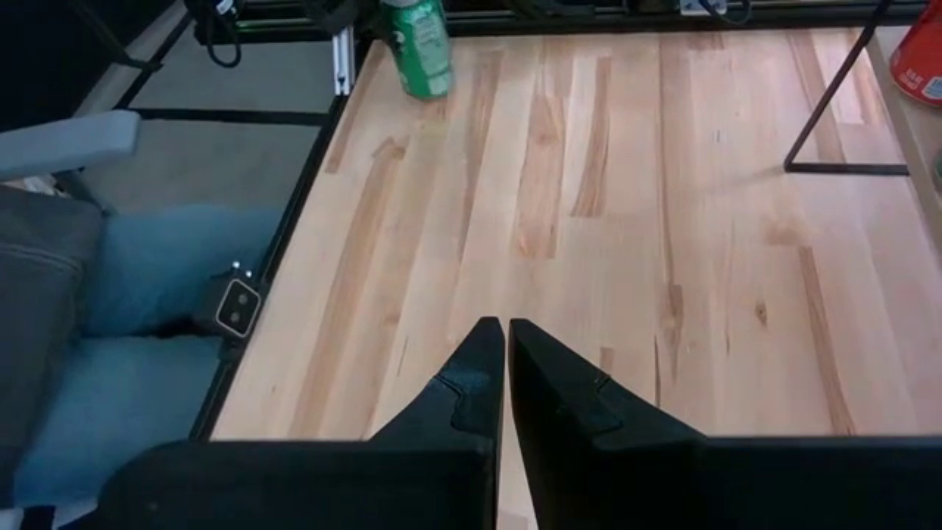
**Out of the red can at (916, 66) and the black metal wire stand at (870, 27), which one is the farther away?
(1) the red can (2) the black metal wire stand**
2

